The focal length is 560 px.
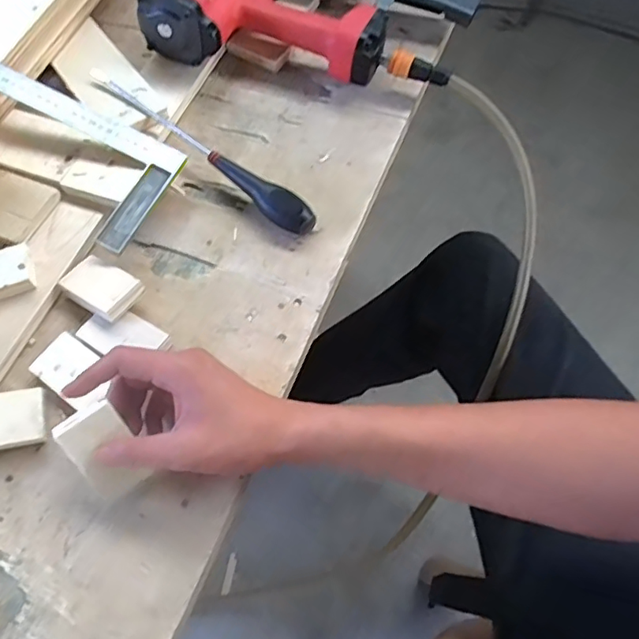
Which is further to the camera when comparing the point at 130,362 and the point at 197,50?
the point at 197,50

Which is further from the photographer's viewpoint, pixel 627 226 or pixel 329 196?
pixel 627 226

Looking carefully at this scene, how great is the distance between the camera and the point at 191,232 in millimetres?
534

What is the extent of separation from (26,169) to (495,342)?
0.521 m

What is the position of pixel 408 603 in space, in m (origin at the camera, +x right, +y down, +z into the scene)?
(0.145, 0.471, 0.967)

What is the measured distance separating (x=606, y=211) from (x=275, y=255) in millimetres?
1126

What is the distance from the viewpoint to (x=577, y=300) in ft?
4.599

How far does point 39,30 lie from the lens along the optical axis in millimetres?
578

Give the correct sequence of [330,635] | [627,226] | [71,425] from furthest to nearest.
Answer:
[627,226] → [330,635] → [71,425]

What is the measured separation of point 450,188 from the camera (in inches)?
54.76

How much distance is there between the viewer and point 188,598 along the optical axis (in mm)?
397

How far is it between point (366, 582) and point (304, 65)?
825 mm

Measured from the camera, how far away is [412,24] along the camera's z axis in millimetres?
661

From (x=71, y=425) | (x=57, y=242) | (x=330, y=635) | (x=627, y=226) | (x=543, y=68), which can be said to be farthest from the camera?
(x=543, y=68)

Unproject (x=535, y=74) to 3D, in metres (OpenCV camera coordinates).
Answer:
(0.639, -0.733, 1.693)

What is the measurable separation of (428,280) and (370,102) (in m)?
0.226

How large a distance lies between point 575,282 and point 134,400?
1239mm

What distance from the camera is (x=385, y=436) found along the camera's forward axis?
0.389 m

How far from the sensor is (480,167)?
4.494ft

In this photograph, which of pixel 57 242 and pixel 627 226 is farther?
pixel 627 226

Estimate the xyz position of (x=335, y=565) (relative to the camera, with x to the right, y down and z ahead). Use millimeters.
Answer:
(25, 426, 997)

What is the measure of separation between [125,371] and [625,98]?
173.9cm

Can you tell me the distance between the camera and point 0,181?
53.0 centimetres
